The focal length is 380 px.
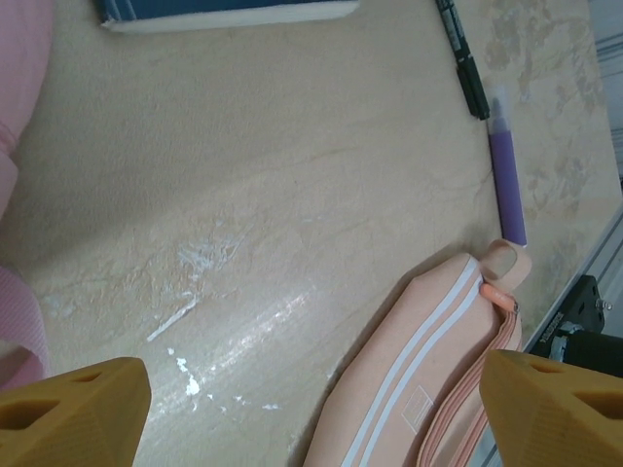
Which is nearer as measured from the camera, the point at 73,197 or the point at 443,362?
the point at 73,197

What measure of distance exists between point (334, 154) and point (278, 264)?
0.069 meters

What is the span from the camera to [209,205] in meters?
0.173

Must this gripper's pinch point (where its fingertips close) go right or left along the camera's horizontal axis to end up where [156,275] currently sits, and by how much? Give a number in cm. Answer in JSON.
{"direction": "left", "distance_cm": 6.5}

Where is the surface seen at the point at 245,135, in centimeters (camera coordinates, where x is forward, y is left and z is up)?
(18.2, 3.0, 4.6)

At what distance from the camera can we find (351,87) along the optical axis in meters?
0.219

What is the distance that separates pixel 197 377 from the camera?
170mm

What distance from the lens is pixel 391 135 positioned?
23.8 cm

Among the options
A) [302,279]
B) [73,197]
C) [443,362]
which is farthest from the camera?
[443,362]

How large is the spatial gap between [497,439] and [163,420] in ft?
0.439

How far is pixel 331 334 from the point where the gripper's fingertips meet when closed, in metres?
0.122

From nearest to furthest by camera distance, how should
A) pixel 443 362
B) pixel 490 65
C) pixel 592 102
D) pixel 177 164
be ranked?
pixel 177 164, pixel 443 362, pixel 490 65, pixel 592 102

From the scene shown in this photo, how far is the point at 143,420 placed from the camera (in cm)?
9.3

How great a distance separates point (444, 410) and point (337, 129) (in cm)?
19.4

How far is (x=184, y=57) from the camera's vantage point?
16.5 cm

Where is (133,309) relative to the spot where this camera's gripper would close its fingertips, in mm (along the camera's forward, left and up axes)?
(61, 72, 2)

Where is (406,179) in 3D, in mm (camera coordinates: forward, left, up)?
(246, -64, 33)

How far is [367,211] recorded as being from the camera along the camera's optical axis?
227mm

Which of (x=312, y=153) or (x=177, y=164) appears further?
(x=312, y=153)

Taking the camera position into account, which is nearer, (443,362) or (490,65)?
(443,362)

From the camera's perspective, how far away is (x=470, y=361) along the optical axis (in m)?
0.261

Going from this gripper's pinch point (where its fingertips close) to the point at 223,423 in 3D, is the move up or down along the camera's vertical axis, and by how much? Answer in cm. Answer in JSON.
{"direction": "down", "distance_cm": 5.6}

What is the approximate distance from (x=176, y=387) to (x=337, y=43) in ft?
0.641

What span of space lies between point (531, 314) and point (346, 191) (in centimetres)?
24.3

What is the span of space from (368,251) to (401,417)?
103 millimetres

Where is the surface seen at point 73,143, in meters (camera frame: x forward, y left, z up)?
(0.142, 0.088, 0.033)

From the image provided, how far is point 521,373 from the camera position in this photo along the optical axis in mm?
77
